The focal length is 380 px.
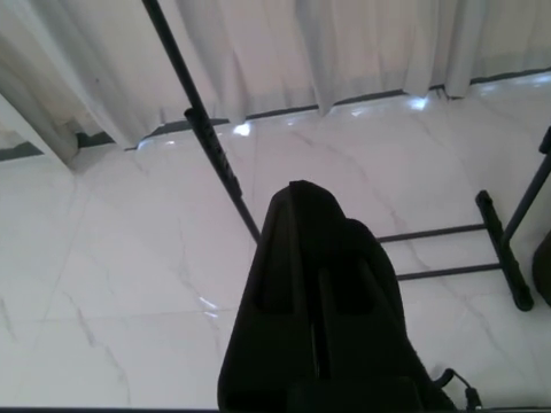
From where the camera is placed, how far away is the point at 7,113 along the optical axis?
1.514m

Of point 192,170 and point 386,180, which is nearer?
point 386,180

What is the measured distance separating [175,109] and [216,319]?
39.82 inches

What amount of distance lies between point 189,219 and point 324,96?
2.505ft

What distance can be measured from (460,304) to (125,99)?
153.6 cm

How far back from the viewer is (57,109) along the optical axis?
1701 mm

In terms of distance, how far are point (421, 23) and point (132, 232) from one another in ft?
4.492

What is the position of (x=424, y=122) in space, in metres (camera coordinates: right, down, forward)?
(0.607, -0.344, 1.524)

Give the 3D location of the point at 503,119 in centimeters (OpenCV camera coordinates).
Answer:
(88.5, -33.7, 144.9)

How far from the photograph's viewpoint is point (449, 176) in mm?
1359

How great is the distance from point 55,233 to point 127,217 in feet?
1.129

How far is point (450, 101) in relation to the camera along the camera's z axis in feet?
5.093

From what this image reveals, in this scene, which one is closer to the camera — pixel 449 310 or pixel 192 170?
pixel 449 310

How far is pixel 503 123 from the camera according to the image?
4.722 ft

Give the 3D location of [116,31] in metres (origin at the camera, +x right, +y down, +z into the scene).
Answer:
(-0.599, -0.660, 1.380)

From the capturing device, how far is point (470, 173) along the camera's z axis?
1.348m

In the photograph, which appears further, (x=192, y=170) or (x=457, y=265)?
(x=192, y=170)

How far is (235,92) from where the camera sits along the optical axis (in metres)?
1.602

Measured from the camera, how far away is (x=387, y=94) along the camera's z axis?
1615mm

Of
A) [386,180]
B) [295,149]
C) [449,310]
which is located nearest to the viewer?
[449,310]

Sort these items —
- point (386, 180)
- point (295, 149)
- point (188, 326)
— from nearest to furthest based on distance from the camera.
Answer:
point (188, 326) → point (386, 180) → point (295, 149)

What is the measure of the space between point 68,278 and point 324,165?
43.98 inches

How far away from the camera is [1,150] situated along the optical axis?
195.5 cm
